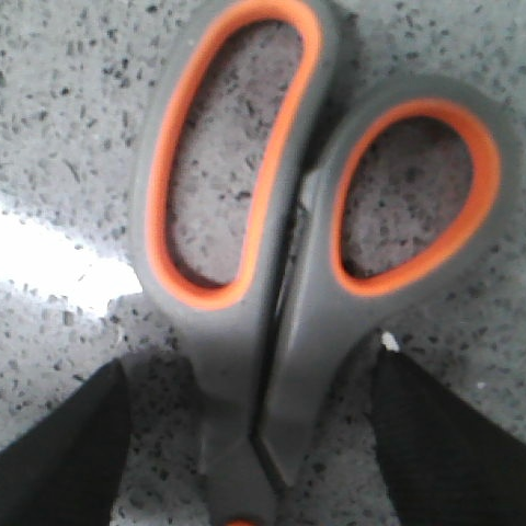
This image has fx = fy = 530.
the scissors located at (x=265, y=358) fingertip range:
0.9 cm.
